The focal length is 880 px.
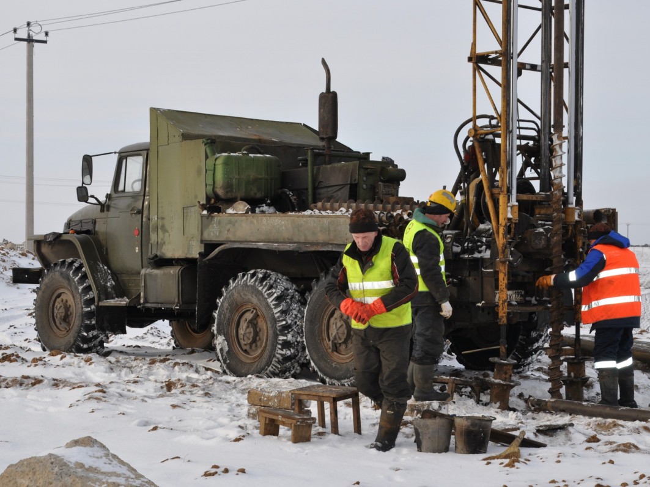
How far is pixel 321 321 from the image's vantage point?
9000mm

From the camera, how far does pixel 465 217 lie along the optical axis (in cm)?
861

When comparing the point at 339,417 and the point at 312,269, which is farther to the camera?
the point at 312,269

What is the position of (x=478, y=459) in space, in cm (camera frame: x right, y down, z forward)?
(106, 149, 606)

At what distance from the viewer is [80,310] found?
11932mm

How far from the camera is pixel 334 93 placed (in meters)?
11.0

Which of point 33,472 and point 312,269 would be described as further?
point 312,269

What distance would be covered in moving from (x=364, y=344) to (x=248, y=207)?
386 cm

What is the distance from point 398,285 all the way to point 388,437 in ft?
3.63

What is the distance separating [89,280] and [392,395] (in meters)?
6.71

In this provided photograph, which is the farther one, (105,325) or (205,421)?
(105,325)

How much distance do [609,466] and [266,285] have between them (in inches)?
185

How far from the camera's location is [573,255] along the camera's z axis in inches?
350

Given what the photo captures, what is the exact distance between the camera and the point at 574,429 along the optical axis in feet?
22.4

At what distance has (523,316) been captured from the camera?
344 inches

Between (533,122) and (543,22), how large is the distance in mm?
1001

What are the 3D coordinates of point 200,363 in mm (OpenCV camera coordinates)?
(-1590, 1528, 11216)

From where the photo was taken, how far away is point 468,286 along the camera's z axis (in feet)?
26.9

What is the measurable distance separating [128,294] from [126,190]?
1.41 metres

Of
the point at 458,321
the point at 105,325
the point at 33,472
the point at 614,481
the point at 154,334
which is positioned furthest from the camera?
the point at 154,334

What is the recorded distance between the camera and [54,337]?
12403mm

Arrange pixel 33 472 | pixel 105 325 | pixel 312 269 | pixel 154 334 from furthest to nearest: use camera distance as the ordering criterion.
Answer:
pixel 154 334 > pixel 105 325 > pixel 312 269 > pixel 33 472

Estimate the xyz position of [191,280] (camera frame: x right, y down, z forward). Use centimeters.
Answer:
(-163, 46, 1078)
